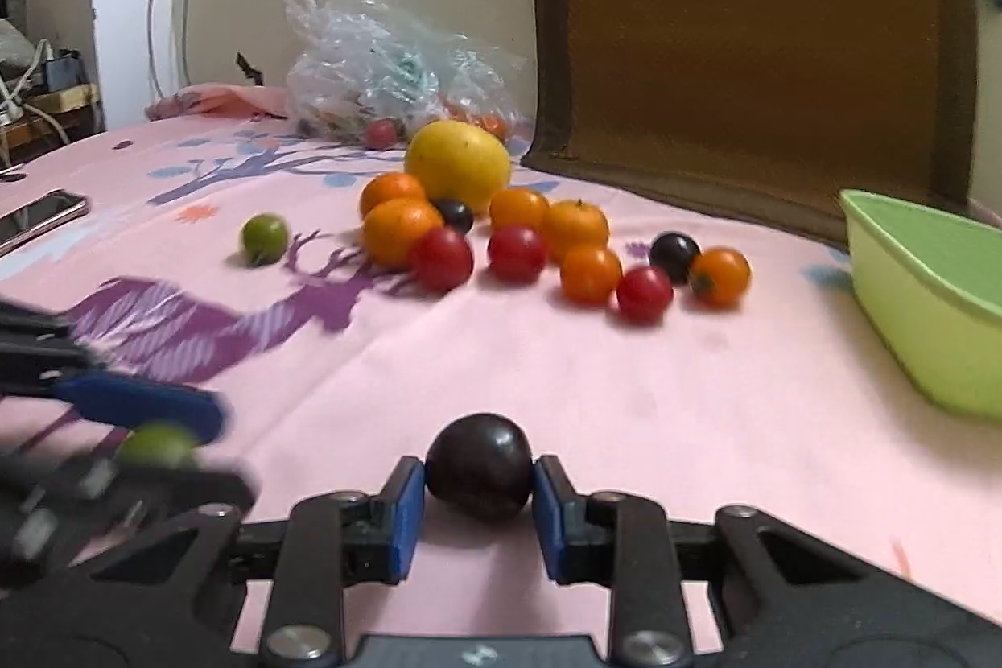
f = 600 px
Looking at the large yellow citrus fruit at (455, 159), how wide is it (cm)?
about 6.5 cm
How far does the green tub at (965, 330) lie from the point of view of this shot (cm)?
about 17.4 cm
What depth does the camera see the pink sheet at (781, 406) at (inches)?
about 8.1 in
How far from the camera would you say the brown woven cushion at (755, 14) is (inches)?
about 15.5 in
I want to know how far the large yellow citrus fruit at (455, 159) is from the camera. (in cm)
about 34.2 cm
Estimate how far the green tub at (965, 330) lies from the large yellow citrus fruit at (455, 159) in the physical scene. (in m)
about 0.279 m
